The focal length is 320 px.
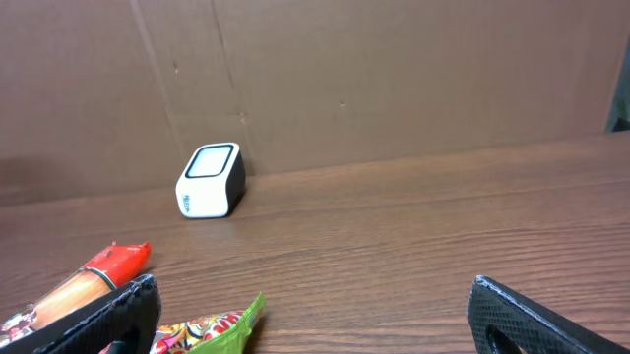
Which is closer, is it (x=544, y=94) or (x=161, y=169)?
(x=544, y=94)

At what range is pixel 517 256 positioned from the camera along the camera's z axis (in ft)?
1.117

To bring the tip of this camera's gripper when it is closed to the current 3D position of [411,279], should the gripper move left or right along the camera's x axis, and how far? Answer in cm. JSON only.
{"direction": "right", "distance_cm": 10.6}

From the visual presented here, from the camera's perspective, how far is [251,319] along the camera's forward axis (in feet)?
0.933

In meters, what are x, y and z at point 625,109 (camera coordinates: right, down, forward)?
(0.556, -0.117, 0.563)

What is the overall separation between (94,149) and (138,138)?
0.107 meters

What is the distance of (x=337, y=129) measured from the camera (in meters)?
0.612

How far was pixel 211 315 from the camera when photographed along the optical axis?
13.26 inches

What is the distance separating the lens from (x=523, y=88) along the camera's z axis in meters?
0.558

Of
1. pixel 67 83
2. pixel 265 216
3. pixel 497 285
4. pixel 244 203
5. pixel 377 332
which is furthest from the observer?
pixel 67 83

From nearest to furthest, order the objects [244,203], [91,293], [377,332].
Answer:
[377,332], [91,293], [244,203]

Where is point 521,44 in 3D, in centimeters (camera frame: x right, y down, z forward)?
(35.0, -22.0, 52.9)

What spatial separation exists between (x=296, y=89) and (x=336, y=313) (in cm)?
40.4

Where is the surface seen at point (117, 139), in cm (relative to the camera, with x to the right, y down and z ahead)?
(-40.0, -7.5, 65.2)

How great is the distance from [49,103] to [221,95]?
355mm

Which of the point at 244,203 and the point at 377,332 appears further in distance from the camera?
the point at 244,203

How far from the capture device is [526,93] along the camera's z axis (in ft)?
1.842

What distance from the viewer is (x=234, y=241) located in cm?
45.4

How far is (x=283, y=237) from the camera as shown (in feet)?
1.453

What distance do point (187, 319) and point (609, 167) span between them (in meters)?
0.614

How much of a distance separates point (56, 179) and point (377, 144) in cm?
70.4

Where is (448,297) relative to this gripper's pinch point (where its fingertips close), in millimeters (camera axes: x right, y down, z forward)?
(132, 83, 213)

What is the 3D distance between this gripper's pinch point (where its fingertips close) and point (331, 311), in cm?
24.3

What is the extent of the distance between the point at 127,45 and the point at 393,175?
533 millimetres

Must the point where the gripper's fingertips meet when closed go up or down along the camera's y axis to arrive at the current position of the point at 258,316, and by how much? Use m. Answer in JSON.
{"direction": "down", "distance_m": 0.098}

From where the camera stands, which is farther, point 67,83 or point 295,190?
point 67,83

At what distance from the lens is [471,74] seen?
554mm
